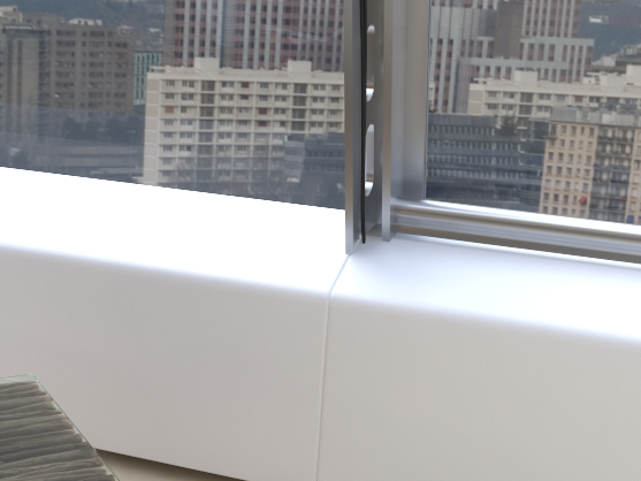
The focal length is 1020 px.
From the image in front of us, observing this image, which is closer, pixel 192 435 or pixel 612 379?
pixel 612 379

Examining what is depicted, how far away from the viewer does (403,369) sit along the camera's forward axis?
272 cm

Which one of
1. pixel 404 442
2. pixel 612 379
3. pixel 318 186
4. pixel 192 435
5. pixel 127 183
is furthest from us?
pixel 127 183

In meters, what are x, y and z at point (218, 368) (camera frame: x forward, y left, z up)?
(2.88, 0.29, -0.36)

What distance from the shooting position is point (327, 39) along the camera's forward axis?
296cm

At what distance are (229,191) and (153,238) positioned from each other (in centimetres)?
40

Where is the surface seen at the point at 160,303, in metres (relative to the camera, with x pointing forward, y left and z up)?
(2.89, 0.45, -0.18)

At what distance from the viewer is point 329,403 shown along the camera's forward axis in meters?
2.81

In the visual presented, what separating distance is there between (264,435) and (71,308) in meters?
0.67

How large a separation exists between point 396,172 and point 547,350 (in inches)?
26.4

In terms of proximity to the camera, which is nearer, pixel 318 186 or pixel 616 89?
pixel 616 89

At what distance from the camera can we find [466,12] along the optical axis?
280 centimetres

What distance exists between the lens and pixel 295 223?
3085mm

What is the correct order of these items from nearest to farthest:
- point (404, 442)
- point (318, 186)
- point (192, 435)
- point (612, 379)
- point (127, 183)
point (612, 379) → point (404, 442) → point (192, 435) → point (318, 186) → point (127, 183)

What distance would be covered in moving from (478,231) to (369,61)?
576 mm

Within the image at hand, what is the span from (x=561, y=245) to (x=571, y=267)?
0.27 feet

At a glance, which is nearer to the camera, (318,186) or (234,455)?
(234,455)

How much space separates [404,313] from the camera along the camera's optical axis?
269 cm

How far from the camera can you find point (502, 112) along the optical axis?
2.91 m

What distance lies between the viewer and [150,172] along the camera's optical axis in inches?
133

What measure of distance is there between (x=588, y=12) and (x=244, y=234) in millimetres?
1153

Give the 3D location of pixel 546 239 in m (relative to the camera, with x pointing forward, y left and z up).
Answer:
(2.88, -0.63, 0.00)

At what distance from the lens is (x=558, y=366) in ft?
8.54
